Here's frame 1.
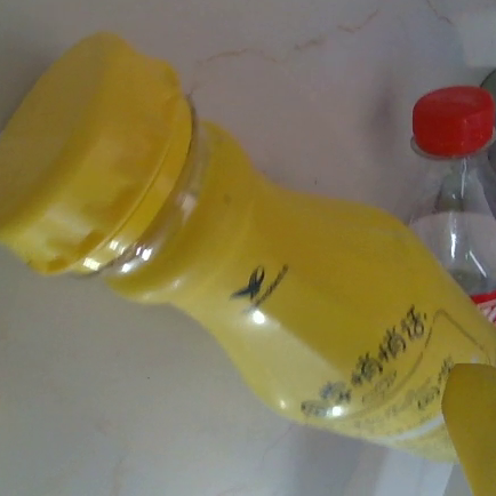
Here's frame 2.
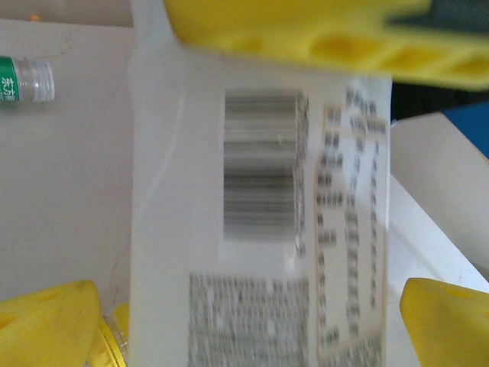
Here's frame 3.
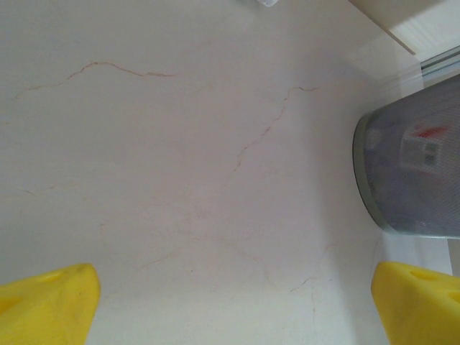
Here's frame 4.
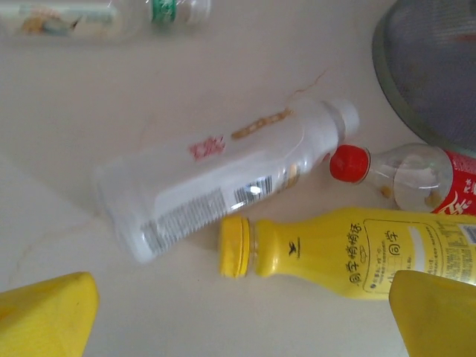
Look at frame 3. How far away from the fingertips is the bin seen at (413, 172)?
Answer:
about 366 mm
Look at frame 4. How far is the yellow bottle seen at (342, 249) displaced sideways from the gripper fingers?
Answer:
right by 66 mm
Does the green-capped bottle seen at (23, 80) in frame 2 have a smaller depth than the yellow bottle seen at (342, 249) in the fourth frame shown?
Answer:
no
